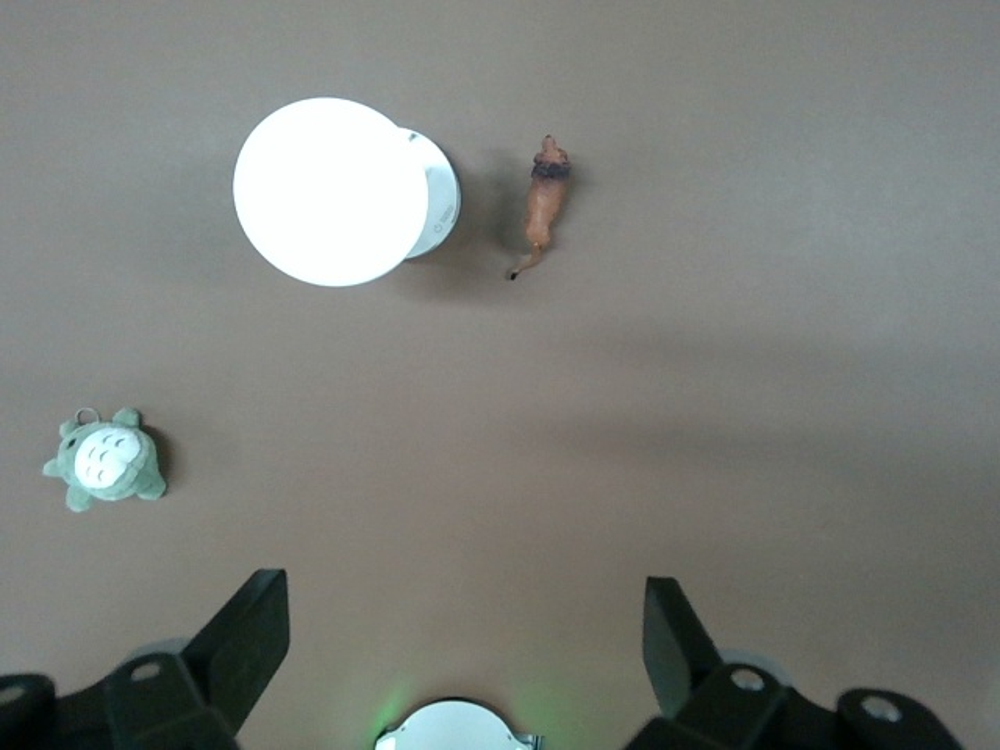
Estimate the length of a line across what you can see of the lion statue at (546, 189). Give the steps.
True size ≈ 12.3 cm
Edges: (531, 267), (556, 142)
Size in the image = √((556 − 531)² + (267 − 142)²) = 127 px
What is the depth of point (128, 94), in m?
0.565
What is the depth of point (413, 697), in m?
0.714
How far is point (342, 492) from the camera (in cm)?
65.5
